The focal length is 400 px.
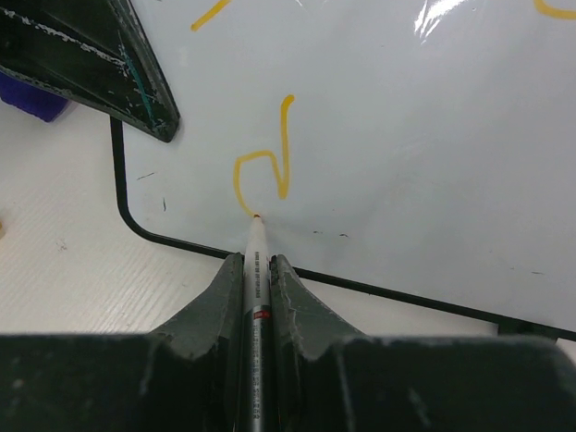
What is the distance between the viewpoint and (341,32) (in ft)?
0.51

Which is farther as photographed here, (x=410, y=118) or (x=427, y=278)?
(x=427, y=278)

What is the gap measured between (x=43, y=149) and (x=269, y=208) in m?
0.16

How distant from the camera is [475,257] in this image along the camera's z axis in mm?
204

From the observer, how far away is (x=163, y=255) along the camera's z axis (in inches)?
9.18

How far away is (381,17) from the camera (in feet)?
0.50

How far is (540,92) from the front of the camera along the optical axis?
0.16 meters

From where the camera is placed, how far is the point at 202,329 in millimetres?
79

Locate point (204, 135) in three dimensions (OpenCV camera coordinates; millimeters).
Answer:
(-39, -38, 184)

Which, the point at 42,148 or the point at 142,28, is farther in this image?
the point at 42,148

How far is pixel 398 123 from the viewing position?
17.4 centimetres

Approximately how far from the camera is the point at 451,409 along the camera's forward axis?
1.23 inches

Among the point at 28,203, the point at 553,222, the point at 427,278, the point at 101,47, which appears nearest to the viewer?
the point at 101,47

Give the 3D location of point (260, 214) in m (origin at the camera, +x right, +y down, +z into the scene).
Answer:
(-0.015, -0.001, 0.206)

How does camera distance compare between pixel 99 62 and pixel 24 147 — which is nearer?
pixel 99 62

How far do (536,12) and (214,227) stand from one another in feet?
0.54

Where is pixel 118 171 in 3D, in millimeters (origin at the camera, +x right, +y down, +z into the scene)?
(-90, -23, 205)

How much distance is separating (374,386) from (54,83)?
0.603ft

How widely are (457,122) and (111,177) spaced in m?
0.20

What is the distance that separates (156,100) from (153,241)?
3.44 inches

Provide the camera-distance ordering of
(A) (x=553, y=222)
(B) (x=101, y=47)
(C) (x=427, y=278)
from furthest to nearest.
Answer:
(C) (x=427, y=278), (A) (x=553, y=222), (B) (x=101, y=47)

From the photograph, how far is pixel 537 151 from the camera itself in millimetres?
174

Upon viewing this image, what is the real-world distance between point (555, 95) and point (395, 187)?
70mm
